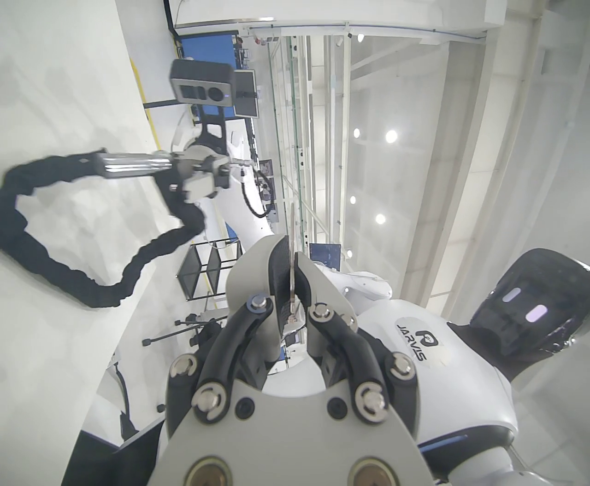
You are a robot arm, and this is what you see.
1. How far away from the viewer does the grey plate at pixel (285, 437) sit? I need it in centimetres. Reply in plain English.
The grey plate at pixel (285, 437) sits 5.2 cm from the camera.
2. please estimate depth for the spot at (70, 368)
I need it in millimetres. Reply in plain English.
The spot at (70, 368) lies at roughly 217 mm from the camera.
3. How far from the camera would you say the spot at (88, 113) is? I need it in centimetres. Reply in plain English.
From where the picture was taken, the spot at (88, 113) is about 30.8 cm away.
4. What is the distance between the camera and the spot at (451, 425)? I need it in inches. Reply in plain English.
In this image, the depth of the spot at (451, 425) is roughly 11.1 in.
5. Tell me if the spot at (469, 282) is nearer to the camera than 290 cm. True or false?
false
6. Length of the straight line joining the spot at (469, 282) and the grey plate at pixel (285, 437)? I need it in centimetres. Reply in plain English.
Measured point to point, the spot at (469, 282) and the grey plate at pixel (285, 437) are 629.0 cm apart.
